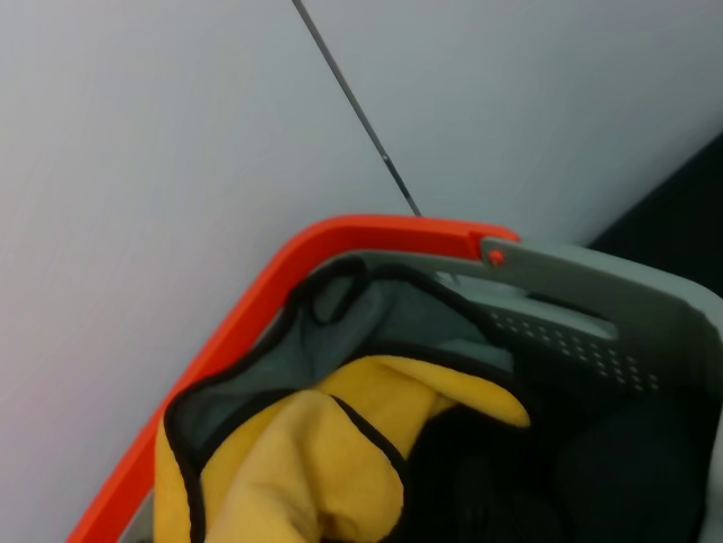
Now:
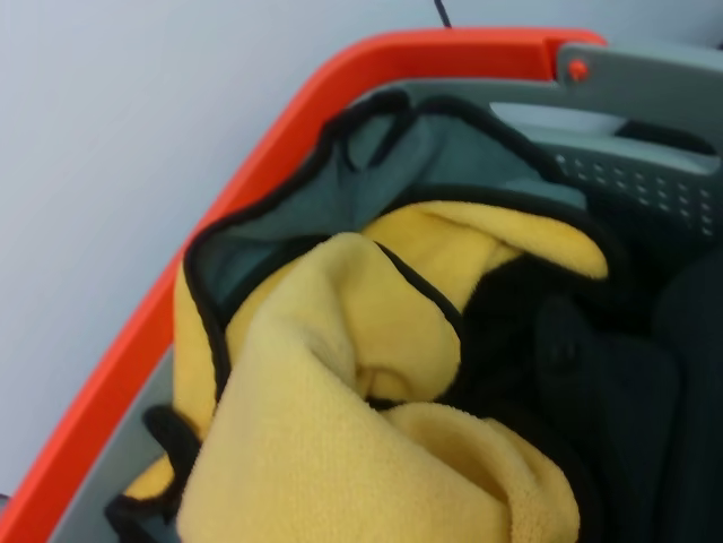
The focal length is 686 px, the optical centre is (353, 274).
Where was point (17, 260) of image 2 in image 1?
[21, 407]
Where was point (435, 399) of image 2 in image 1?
[380, 540]
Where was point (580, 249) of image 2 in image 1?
[505, 404]
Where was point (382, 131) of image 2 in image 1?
[343, 289]
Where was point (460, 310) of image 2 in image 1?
[405, 456]
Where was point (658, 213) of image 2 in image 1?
[579, 362]
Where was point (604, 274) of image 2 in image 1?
[527, 424]
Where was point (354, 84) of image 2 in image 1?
[317, 252]
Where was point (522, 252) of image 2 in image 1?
[458, 403]
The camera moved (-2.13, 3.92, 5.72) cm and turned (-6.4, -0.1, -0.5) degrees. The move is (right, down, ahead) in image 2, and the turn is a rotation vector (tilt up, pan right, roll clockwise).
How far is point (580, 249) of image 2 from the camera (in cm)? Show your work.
Same point in image 1: (505, 404)
Lens distortion: small
With the camera's turn undone = (505, 404) rotated by (6.4, 0.1, 0.5) degrees = (503, 327)
Parallax in y = 327 - 249 = 78 px
Pixels from centre = 327 - 274 = 53 px
Depth = (focal length * move down - pixels from centre * move ahead) / parallax = (686 * 3.92 - 53 * 5.72) / 78 = (2689.12 - 303.16) / 78 = 2385.96 / 78 = 30.6 cm
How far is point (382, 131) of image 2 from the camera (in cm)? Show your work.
Same point in image 1: (343, 289)
Lens distortion: small
With the camera's turn undone = (343, 289) rotated by (6.4, 0.1, 0.5) degrees = (344, 212)
Parallax in y = 212 - 131 = 81 px
Pixels from centre = 212 - 274 = -62 px
Depth = (focal length * move down - pixels from centre * move ahead) / parallax = (686 * 3.92 - (-62) * 5.72) / 81 = (2689.12 - (-354.64)) / 81 = 3043.76 / 81 = 37.6 cm
